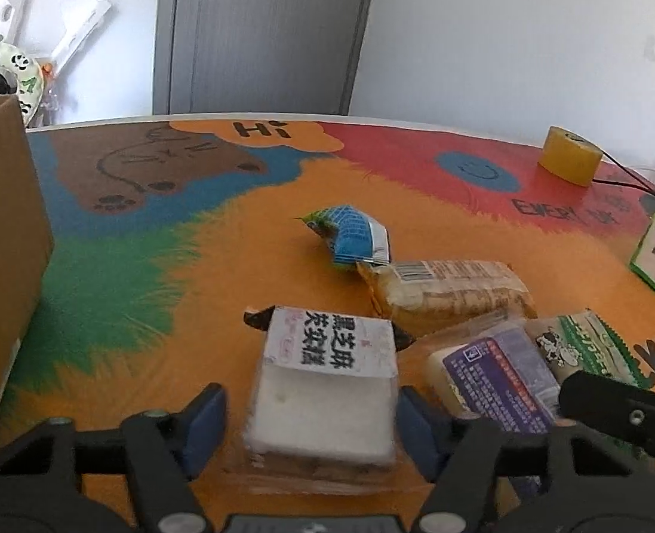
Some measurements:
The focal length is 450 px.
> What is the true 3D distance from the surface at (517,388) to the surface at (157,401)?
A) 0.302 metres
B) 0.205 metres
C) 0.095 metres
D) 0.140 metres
D)
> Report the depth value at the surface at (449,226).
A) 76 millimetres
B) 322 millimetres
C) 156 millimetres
B)
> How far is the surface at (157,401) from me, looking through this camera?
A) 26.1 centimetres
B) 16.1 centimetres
B)
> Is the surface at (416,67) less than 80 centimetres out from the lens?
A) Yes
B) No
B)
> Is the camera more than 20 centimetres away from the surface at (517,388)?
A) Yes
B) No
B)
